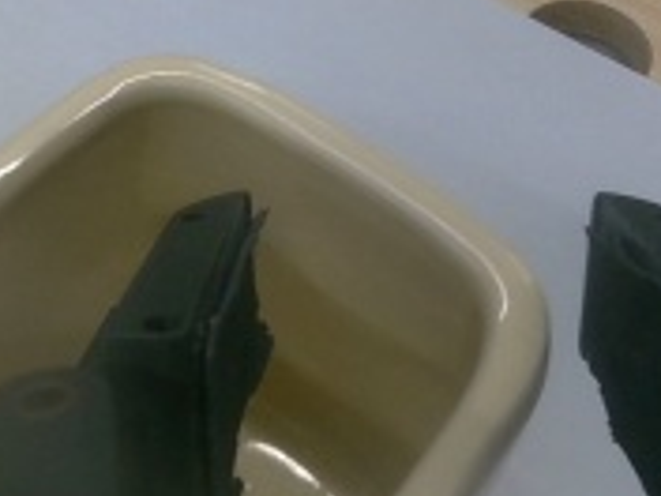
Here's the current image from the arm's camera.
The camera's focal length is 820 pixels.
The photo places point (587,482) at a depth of 7.9 inches.
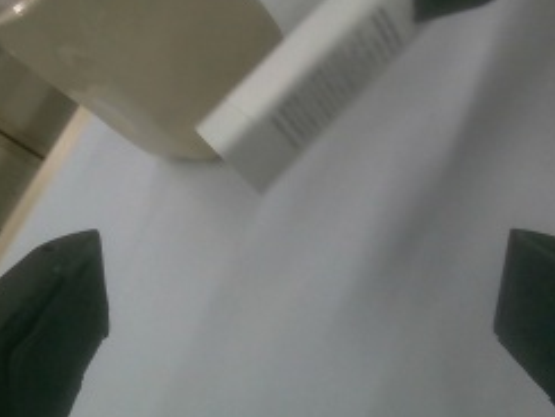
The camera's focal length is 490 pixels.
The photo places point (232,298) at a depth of 7.6 inches.
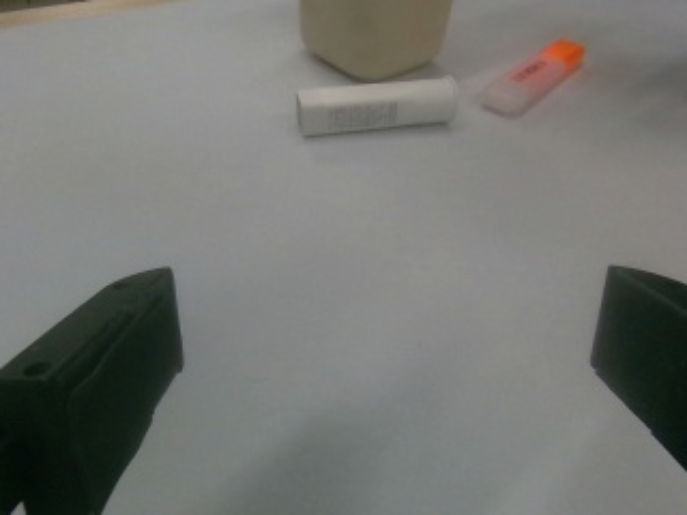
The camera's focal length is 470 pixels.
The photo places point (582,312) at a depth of 7.2 inches.
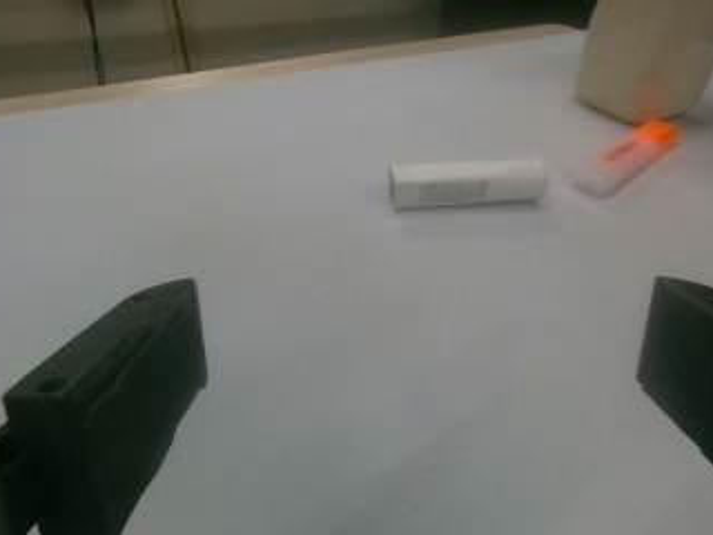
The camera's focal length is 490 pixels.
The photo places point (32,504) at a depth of 2.3 inches.
